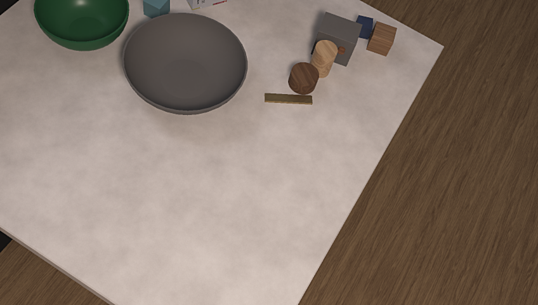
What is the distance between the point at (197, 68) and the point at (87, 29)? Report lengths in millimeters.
About 199 mm.
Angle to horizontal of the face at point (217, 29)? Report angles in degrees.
About 68 degrees.
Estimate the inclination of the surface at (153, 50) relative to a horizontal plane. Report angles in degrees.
About 37 degrees.
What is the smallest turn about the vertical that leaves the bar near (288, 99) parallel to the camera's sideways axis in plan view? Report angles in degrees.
About 3 degrees.
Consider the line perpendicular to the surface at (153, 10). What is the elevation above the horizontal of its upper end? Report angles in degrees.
About 1 degree.
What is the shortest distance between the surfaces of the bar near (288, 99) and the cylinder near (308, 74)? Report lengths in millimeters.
About 4 mm.
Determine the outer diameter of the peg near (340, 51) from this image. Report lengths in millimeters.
About 13 mm.
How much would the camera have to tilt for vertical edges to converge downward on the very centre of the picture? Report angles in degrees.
About 31 degrees.
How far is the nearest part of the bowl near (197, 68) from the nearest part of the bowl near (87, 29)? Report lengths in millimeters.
About 18 mm.
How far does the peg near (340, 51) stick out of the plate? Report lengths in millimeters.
About 7 mm.
